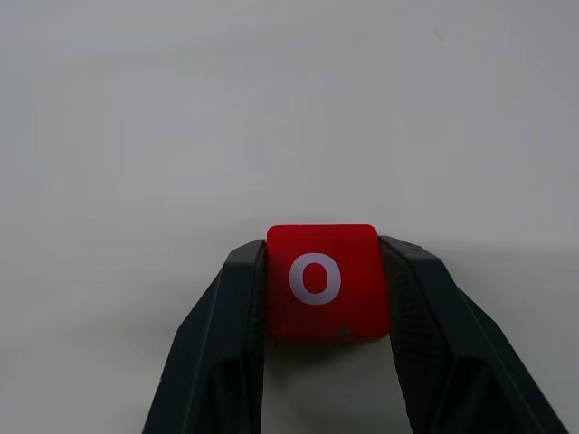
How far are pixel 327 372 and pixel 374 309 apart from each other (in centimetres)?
2.6

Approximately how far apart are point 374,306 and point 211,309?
42 millimetres

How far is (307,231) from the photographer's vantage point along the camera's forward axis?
96 millimetres

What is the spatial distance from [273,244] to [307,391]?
0.041m

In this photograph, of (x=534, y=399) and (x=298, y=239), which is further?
(x=298, y=239)

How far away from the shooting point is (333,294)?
0.291 feet

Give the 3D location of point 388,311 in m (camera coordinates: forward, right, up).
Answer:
(0.087, 0.025, -0.023)

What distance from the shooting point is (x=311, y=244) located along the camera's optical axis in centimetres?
9.4

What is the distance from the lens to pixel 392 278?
0.084m

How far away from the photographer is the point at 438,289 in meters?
0.068

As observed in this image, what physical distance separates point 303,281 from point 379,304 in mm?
19

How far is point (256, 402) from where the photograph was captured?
2.66 inches

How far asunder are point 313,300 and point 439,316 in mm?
32

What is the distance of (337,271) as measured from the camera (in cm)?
9.1

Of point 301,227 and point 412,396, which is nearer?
point 412,396

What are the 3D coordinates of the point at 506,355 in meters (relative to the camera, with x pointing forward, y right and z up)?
(0.061, 0.038, -0.024)

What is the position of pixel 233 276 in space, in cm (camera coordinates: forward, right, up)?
(7.3, -1.0, -1.2)

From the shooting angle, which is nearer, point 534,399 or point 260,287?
point 534,399

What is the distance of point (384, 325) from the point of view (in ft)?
0.282

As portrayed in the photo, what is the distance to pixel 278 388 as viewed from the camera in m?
0.096
